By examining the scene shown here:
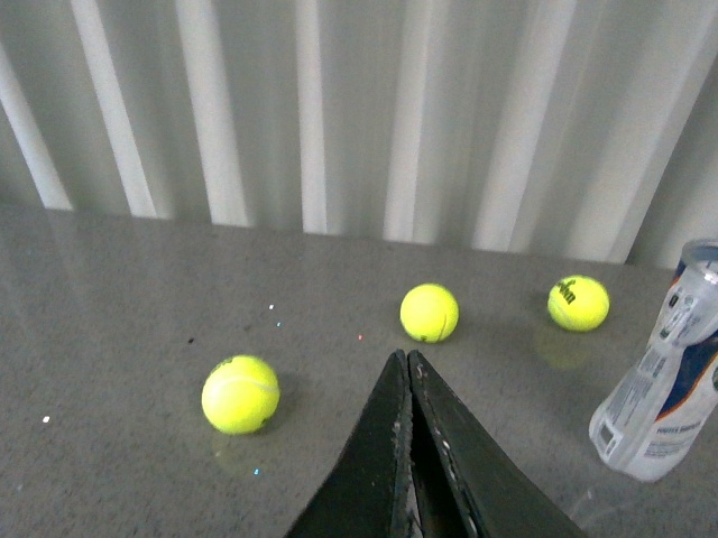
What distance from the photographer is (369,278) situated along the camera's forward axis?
0.64 meters

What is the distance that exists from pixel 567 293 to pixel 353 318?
263mm

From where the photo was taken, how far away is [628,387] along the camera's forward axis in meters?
0.36

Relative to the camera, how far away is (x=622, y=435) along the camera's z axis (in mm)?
372

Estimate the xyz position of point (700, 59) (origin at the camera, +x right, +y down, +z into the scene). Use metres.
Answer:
(0.420, -0.265, 0.546)

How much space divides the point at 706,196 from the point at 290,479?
26.75 inches

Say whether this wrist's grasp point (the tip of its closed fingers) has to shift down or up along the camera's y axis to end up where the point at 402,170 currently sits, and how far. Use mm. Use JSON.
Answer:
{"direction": "up", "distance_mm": 175}

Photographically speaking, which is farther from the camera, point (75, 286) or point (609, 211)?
point (609, 211)

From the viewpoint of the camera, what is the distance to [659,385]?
0.34 metres

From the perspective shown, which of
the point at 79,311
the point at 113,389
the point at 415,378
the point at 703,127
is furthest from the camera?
the point at 703,127

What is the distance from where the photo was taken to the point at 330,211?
701 millimetres

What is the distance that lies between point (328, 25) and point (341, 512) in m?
0.61

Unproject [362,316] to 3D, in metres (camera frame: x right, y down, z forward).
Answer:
(0.006, 0.052, 0.563)

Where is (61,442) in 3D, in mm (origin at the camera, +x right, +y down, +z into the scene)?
(-259, 145, 386)

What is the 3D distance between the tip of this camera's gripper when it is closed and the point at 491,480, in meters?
0.04

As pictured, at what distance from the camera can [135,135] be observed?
65.6 centimetres

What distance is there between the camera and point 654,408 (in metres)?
0.34

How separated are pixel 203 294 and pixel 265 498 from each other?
303 mm

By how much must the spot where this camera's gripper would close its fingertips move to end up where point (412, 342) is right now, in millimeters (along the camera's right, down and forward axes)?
(55, 58, 425)

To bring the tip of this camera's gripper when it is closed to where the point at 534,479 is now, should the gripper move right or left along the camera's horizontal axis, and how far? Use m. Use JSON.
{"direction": "right", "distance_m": 0.143}

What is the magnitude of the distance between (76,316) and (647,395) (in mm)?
590

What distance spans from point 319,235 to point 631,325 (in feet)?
1.54

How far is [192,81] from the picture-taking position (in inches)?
24.23

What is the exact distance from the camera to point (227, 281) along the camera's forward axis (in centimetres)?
60.8

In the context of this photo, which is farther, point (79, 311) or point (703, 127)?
point (703, 127)

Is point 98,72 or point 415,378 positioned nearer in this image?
point 415,378

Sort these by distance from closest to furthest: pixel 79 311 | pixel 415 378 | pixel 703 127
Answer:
1. pixel 415 378
2. pixel 79 311
3. pixel 703 127
